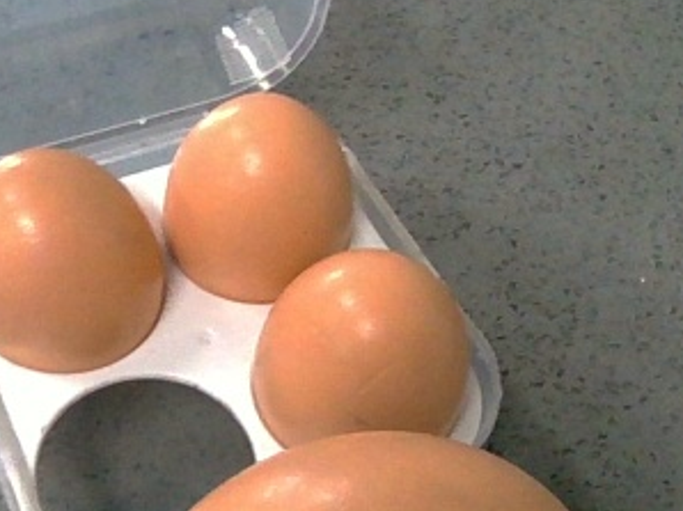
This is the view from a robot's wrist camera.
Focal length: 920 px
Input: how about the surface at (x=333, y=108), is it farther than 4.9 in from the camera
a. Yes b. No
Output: a. Yes
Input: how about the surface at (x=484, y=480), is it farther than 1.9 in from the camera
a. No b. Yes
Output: b. Yes
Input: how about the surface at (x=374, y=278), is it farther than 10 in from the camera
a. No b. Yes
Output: a. No
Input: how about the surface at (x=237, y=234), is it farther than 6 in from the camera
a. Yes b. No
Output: a. Yes
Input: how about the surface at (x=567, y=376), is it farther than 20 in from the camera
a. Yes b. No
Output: b. No
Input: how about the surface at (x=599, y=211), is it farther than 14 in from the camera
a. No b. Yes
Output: a. No
